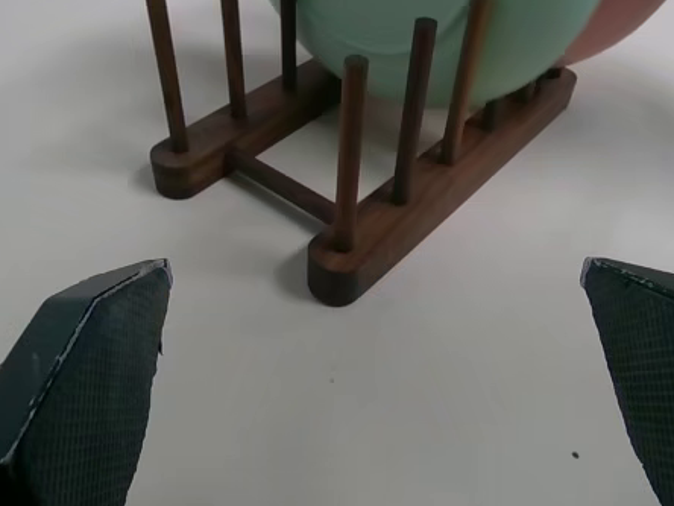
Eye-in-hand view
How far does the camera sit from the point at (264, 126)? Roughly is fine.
approx. 30 cm
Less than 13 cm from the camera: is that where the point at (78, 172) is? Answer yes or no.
no
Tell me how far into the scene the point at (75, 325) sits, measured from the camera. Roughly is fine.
approx. 7 cm
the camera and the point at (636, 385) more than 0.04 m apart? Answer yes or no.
yes
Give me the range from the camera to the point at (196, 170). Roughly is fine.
approx. 27 cm
